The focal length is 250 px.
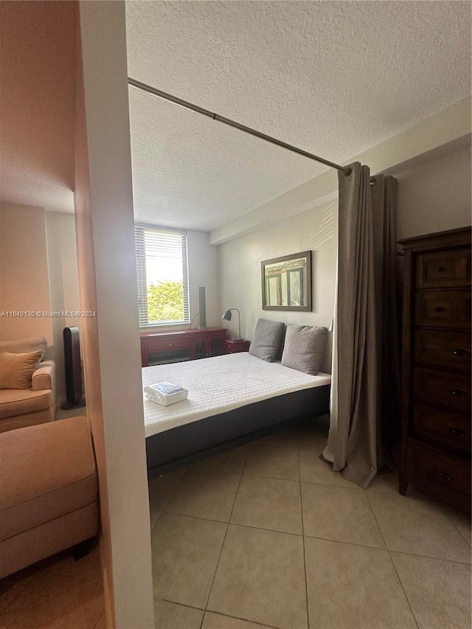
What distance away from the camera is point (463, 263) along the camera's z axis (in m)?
1.32

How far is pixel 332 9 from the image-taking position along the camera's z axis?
995 millimetres

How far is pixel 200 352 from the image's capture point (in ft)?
12.6

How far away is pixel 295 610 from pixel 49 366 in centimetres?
278

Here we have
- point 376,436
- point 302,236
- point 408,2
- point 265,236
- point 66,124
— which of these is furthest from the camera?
point 265,236

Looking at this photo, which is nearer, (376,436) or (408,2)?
(408,2)

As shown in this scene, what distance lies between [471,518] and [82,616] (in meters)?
2.00

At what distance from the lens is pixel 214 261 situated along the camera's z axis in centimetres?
436

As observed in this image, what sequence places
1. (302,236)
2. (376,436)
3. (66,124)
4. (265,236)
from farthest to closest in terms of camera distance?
(265,236)
(302,236)
(376,436)
(66,124)

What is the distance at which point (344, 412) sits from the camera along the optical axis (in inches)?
71.4

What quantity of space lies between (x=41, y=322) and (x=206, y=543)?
2.92 m

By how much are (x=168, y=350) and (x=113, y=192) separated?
3.06 metres

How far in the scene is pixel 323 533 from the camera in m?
1.40

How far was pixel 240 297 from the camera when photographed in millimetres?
3885

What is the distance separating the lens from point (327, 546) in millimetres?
1324

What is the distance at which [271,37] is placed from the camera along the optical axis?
110 cm

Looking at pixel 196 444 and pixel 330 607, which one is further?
pixel 196 444

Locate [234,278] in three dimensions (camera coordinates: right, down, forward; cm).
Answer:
(-3, -59, 401)

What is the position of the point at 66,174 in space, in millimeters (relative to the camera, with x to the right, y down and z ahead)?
(-1420, -1175, 2074)

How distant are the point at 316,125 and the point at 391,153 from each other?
0.61 metres

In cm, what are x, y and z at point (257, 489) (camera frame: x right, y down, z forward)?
(15, 123, 174)

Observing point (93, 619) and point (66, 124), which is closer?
point (93, 619)

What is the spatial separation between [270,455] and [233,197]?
2.67m
